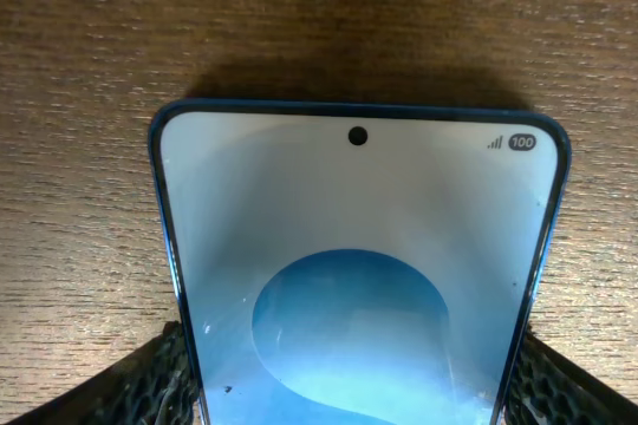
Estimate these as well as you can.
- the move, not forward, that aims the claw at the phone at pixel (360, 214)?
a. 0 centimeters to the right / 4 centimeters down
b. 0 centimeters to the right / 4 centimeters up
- b.
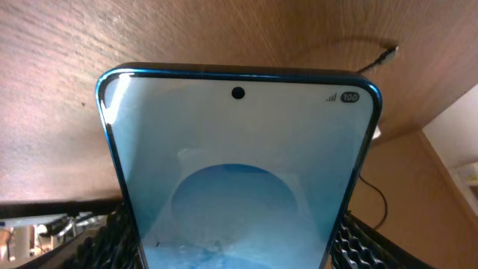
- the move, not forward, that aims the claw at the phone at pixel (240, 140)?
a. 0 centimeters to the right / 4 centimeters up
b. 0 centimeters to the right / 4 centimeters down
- a.
